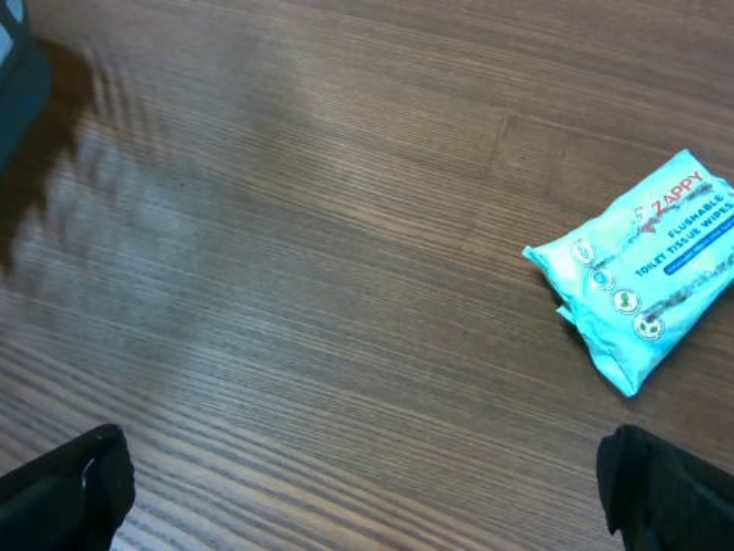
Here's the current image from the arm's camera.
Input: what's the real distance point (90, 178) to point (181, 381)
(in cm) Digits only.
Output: 13.3
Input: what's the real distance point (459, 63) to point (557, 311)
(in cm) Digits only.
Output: 16.7
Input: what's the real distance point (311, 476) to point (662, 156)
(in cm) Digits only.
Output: 27.0
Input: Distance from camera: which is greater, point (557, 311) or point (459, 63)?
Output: point (459, 63)
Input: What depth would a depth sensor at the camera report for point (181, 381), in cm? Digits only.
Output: 25.3
